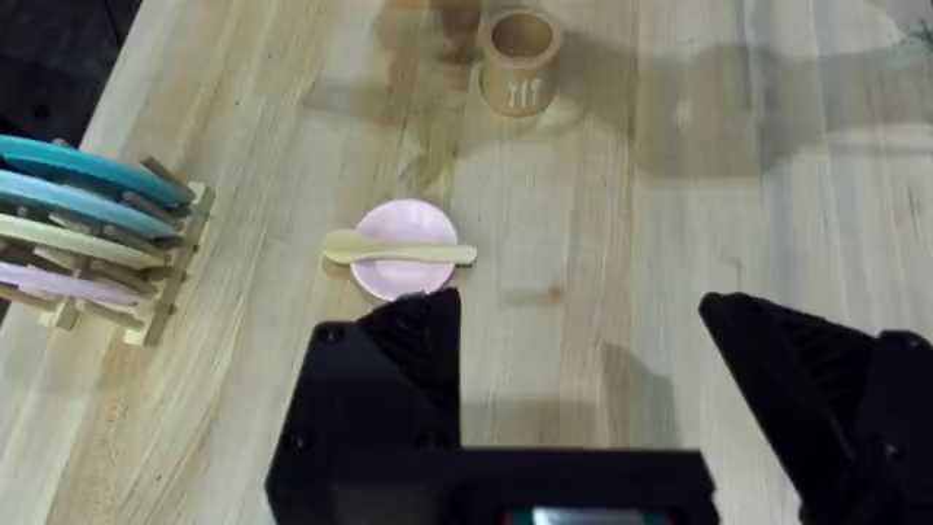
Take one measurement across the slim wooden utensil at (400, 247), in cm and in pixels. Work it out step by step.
Physical span ~ 10.9 cm
Edge pixels: (322, 246), (475, 248)
Apparent span = sqrt((475 - 322)**2 + (248 - 246)**2) = 153 px
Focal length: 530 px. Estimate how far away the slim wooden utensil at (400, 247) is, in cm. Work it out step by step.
Distance from the camera = focal length * physical span / apparent span = 530 * 10.9 / 153 = 37.8 cm
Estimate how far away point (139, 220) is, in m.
0.330
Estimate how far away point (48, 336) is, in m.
0.385
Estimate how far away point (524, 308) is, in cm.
37.5
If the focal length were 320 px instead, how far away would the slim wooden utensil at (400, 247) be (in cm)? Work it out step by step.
Distance from the camera = focal length * physical span / apparent span = 320 * 10.9 / 153 = 22.8 cm
